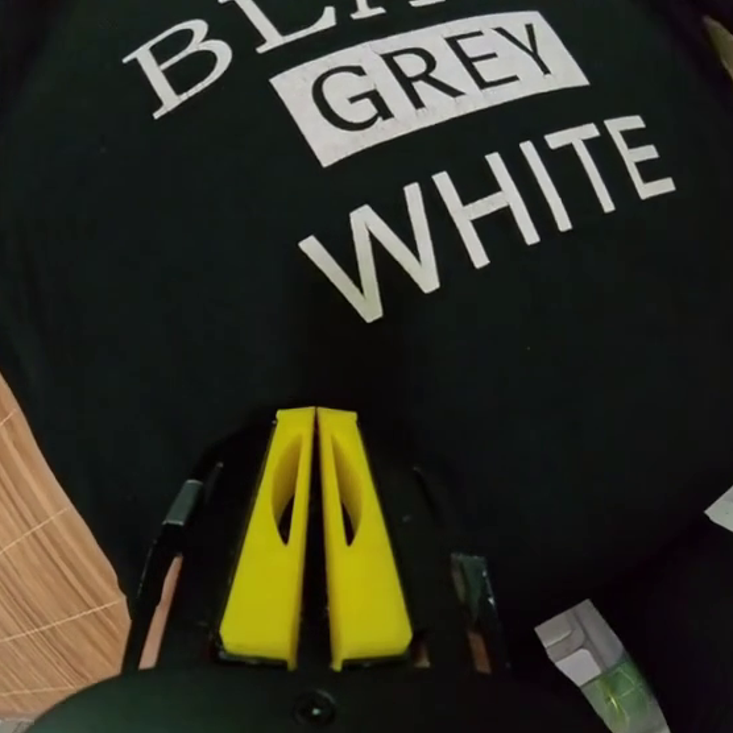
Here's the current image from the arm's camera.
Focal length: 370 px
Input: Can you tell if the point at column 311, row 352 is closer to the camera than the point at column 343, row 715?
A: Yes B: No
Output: B
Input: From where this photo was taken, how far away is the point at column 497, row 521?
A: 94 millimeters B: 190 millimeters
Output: B
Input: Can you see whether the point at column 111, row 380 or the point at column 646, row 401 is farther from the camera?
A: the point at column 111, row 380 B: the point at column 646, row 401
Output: B
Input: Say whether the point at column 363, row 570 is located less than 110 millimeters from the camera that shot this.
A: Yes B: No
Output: A
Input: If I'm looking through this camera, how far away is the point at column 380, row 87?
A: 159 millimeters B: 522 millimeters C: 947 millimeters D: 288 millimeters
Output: A
